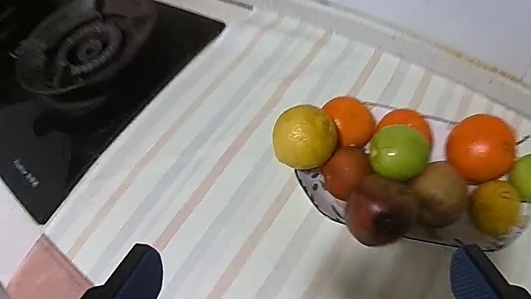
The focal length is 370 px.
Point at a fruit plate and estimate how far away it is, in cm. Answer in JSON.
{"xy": [457, 236], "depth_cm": 35.8}
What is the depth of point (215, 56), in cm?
51.9
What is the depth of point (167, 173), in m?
0.41
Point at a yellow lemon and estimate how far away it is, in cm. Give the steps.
Position in the image: (303, 137)
Edge pixels: (272, 137), (336, 137)
Apparent span = 336 - 272 = 64 px
True span ~ 6.2 cm
Depth = focal length * true span / apparent span = 370 * 6.2 / 64 = 35.8 cm
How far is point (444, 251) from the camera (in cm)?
36.4
